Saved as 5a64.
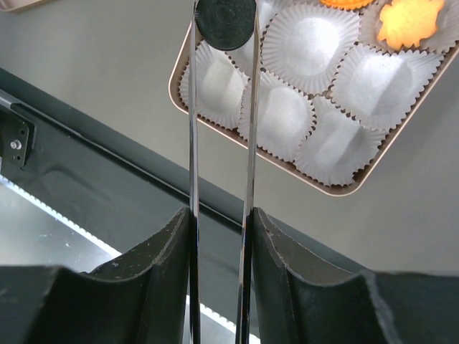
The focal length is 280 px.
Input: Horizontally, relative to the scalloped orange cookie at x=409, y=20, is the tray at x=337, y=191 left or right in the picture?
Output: left
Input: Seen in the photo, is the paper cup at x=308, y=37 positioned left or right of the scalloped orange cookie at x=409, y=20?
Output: left
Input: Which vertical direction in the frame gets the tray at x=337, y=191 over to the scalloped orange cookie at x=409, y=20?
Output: up
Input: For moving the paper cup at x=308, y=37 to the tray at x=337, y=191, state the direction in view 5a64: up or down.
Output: down
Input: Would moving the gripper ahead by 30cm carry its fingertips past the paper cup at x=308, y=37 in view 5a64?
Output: yes
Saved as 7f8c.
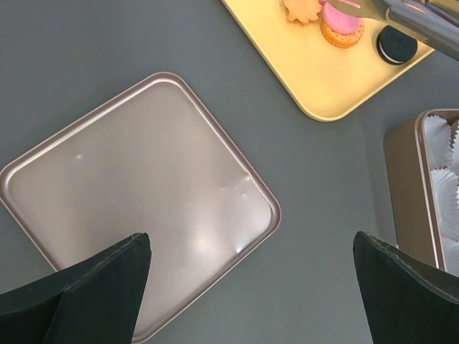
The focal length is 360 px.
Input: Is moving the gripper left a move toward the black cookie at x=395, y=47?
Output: no
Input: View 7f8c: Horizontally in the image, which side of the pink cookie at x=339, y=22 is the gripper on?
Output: left
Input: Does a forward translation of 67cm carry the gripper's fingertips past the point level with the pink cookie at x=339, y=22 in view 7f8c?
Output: yes
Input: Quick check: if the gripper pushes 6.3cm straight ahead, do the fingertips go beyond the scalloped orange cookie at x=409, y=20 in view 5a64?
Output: no
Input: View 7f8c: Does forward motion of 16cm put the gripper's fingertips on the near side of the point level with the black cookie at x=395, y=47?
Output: yes
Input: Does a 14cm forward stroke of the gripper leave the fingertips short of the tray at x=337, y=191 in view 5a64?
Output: no
